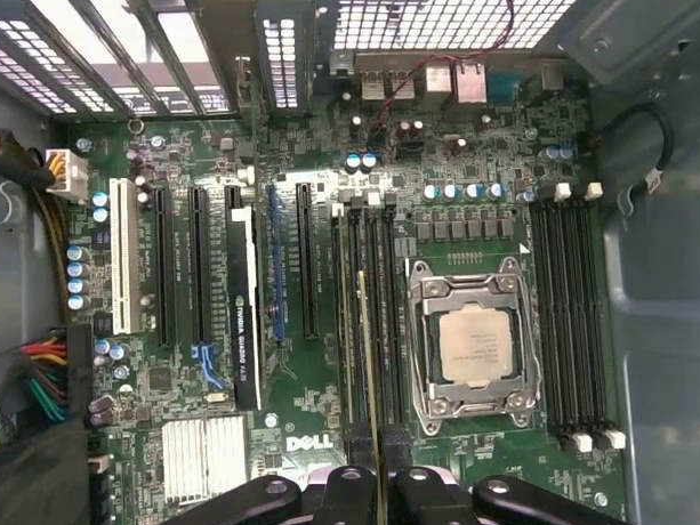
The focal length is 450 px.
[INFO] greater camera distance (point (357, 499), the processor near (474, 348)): The processor near (474, 348)
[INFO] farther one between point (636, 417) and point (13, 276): Point (636, 417)
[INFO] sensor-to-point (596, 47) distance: 0.22 m
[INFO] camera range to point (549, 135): 0.29 m
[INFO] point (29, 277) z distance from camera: 0.23 m
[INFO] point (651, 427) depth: 0.25 m
